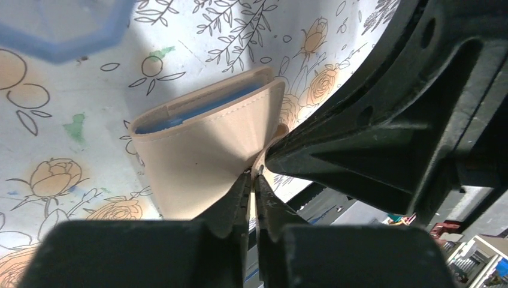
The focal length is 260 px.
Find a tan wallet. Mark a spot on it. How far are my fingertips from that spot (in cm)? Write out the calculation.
Where the fingertips would meet: at (251, 179), depth ≈ 14.9 cm
Tan wallet: at (202, 136), depth ≈ 11.7 cm
Forward = object depth - fingertip depth = 11.7 - 14.9 = -3.2 cm
Right of the fingertips ≈ -2.2 cm
Down from the fingertips ≈ -2.3 cm
Total distance = sqrt(forward^2 + right^2 + down^2) = sqrt((-3.2)^2 + (-2.2)^2 + (-2.3)^2) = 4.5 cm
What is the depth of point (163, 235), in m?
0.03
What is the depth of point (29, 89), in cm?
7.9
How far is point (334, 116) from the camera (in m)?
0.11
